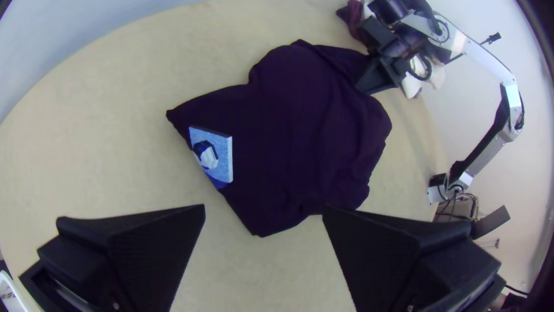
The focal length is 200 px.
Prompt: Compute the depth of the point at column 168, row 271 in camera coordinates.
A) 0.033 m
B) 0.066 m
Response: B)

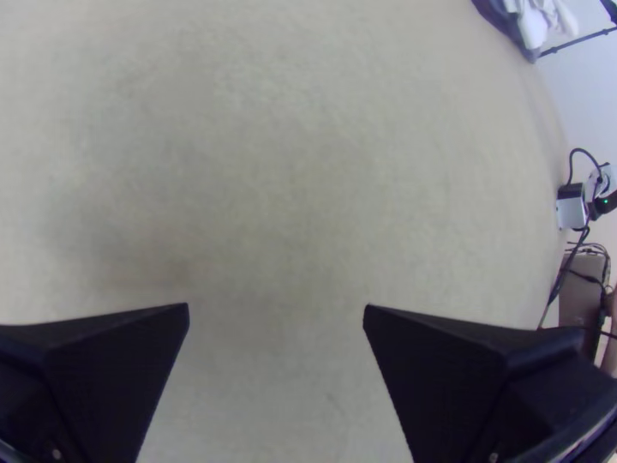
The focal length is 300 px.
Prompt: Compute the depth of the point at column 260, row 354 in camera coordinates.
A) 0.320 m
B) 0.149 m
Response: B)

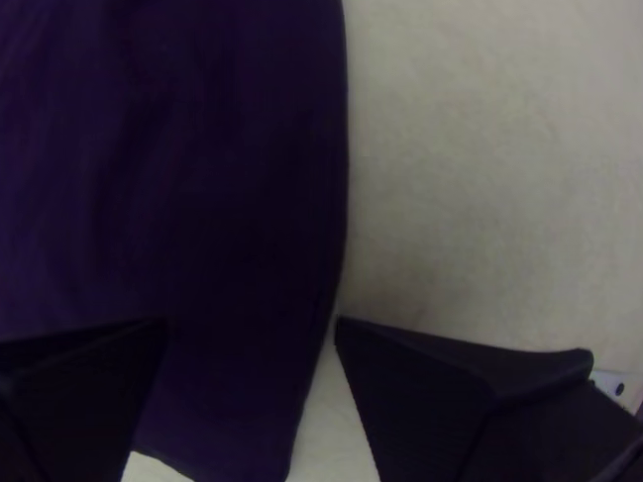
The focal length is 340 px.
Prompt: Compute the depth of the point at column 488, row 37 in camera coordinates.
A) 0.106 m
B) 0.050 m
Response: A)

